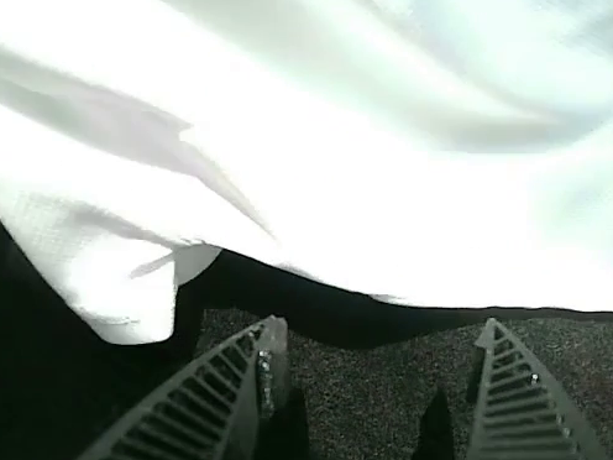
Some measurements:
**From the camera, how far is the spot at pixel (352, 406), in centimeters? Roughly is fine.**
17

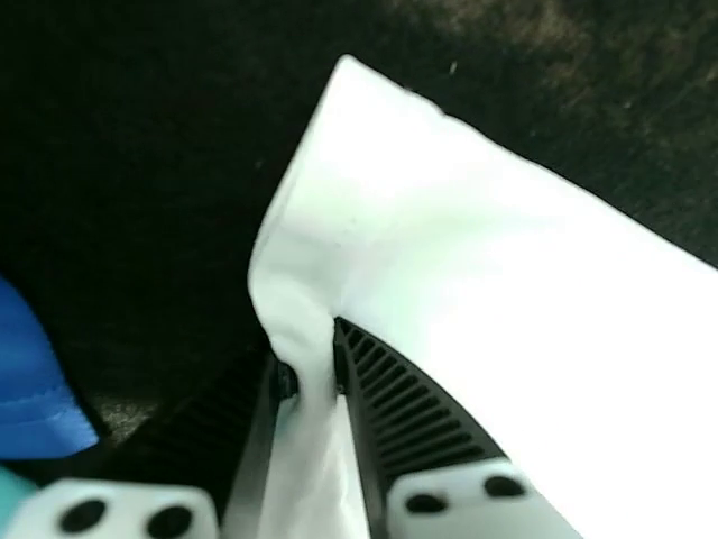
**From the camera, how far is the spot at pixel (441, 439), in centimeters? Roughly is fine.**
9

